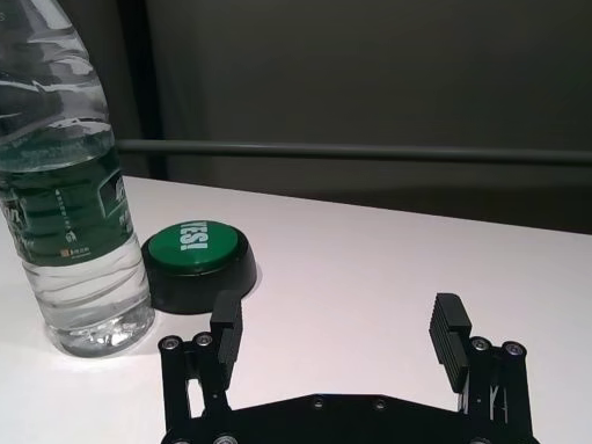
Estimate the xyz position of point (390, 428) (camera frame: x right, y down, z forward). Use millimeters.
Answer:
(22, 48, 103)

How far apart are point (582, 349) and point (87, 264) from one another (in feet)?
0.973

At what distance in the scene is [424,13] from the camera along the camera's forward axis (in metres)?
0.784

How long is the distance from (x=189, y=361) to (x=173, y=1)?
851 mm

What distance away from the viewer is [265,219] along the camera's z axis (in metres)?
0.432

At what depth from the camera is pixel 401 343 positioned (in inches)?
11.05

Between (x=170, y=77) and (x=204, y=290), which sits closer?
(x=204, y=290)

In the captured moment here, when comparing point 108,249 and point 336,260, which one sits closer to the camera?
point 108,249

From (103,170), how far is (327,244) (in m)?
0.202

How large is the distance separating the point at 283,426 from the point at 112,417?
0.171m

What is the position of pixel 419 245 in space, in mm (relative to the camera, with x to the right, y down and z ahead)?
(105, 20, 385)

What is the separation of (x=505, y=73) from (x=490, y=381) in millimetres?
811

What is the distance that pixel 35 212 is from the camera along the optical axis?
0.229 m

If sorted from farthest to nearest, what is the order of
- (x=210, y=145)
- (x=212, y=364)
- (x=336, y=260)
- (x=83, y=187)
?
1. (x=210, y=145)
2. (x=336, y=260)
3. (x=83, y=187)
4. (x=212, y=364)

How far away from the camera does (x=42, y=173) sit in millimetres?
221

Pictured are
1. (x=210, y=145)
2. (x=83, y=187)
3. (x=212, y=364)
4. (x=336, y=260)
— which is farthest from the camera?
(x=210, y=145)

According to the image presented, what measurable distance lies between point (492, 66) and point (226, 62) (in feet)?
1.582

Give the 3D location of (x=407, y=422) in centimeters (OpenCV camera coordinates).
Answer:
(2.6, 4.7, 10.4)

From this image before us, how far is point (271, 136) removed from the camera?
93.3 centimetres

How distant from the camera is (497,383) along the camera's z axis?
0.129 m

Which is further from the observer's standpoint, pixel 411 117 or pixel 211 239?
pixel 411 117

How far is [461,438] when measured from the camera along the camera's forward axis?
99 mm

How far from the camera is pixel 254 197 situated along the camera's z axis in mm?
476
